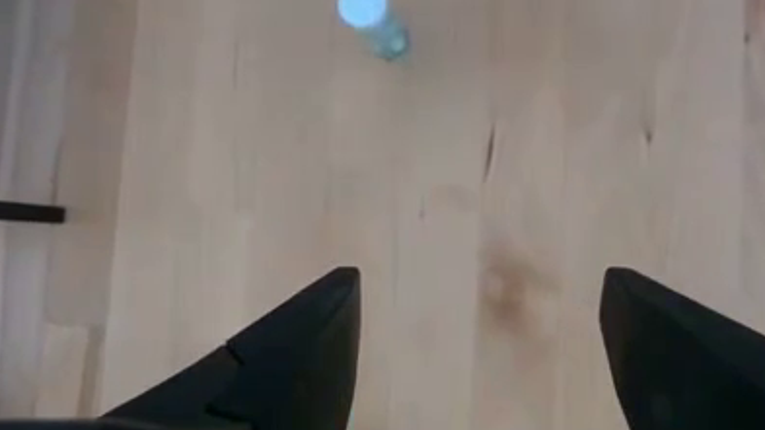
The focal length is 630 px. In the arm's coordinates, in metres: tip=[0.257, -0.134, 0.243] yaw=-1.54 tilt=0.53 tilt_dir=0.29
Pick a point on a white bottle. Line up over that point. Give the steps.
White bottle: pixel (366, 14)
Spot straight below the gripper: (509, 299)
Gap right in the image ≈ -0.067 m
Gap up in the image ≈ 0.145 m
Image right, in the arm's axes = (cos(yaw), sin(yaw)) = (cos(-1.54), sin(-1.54)) = (0.031, -1.000)
Image up, in the arm's axes = (-sin(yaw), cos(yaw)) = (1.000, 0.031)
Move = gap right · image right + gap up · image up = -0.067 · (0.031, -1.000) + 0.145 · (1.000, 0.031) = (0.143, 0.071) m
Goal = tip + move = (0.257, -0.134) + (0.143, 0.071) = (0.400, -0.063) m
Length of the move = √(0.143² + 0.071²) = 0.160 m
Lined up before moving (within 0.02 m)? 0.160 ≥ 0.02, so no
